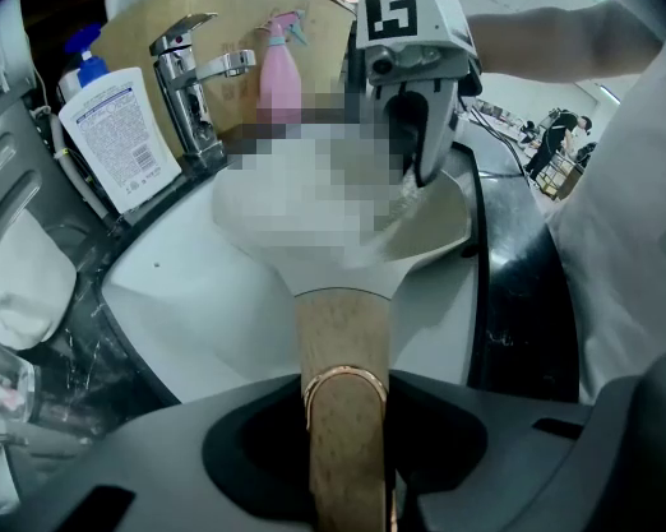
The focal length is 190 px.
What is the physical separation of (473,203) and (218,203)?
28.3 centimetres

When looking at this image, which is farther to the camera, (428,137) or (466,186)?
(466,186)

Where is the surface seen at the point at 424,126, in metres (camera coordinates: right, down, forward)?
(0.083, -0.130, 0.149)

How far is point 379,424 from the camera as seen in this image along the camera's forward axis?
0.201 feet

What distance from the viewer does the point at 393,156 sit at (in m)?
0.185

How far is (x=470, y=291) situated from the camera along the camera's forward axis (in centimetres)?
14.4

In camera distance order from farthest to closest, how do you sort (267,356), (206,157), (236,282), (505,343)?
1. (206,157)
2. (236,282)
3. (267,356)
4. (505,343)

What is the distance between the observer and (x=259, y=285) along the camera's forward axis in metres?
0.179

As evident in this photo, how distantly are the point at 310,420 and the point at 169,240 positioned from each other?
246mm

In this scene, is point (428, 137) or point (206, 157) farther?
point (206, 157)

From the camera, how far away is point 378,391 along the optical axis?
7.0 cm

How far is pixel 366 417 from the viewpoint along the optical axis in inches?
2.48

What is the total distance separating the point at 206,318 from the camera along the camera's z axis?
15.9 cm

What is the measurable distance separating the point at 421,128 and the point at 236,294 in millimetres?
235

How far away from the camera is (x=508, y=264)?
12.3 cm

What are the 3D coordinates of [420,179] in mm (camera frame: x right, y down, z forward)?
(83, -85, 170)

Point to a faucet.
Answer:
[189,81]

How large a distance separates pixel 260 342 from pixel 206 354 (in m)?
0.051
